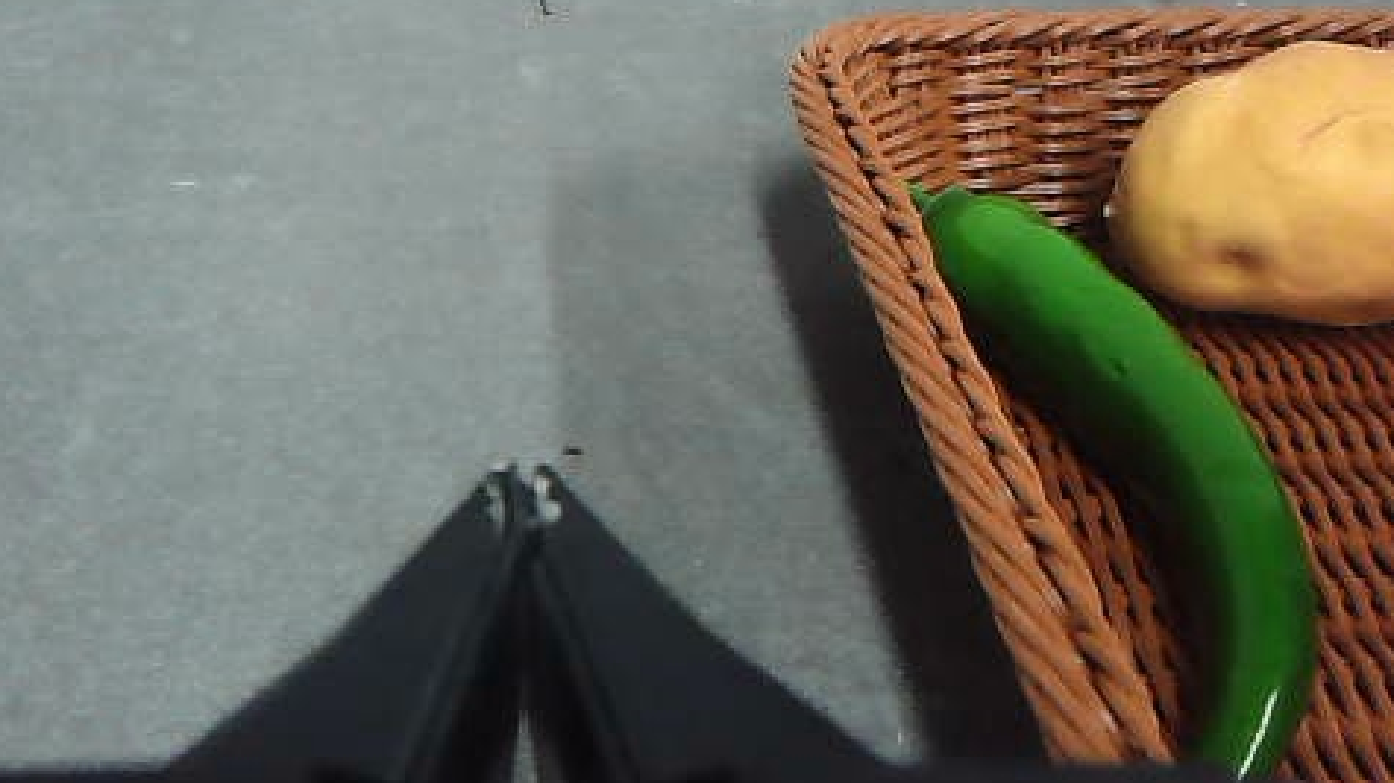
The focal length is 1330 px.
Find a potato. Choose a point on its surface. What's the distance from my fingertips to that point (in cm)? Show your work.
Where the fingertips would meet: pixel (520, 510), depth ≈ 13.3 cm
Potato: pixel (1286, 180), depth ≈ 28.9 cm
Forward = object depth - fingertip depth = 28.9 - 13.3 = 15.6 cm
Right of the fingertips ≈ 16.5 cm
Down from the fingertips ≈ -4.0 cm
Total distance = √(forward² + right² + down²) = √(15.6² + 16.5² + (-4.0)²) = 23.1 cm
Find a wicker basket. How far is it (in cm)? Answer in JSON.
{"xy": [969, 388], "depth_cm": 23.6}
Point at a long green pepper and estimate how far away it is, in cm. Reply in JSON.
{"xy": [1128, 417], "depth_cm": 26.2}
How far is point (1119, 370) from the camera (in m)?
0.266
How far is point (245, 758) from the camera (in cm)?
7.8
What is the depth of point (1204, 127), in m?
0.304
